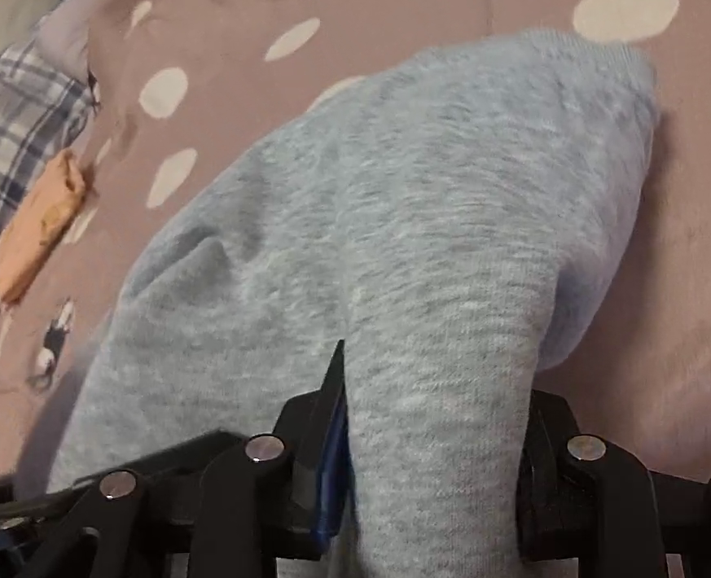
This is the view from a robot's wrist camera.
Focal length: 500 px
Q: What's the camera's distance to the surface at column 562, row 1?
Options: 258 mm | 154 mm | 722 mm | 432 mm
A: 258 mm
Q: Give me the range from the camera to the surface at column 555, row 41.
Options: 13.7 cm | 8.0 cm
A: 13.7 cm
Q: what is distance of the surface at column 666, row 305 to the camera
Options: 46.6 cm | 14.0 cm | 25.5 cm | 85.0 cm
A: 14.0 cm
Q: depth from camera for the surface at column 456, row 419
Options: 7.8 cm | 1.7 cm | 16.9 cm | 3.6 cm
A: 7.8 cm
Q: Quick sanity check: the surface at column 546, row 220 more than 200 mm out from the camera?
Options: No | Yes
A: No
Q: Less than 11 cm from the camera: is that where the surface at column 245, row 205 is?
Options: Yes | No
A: No
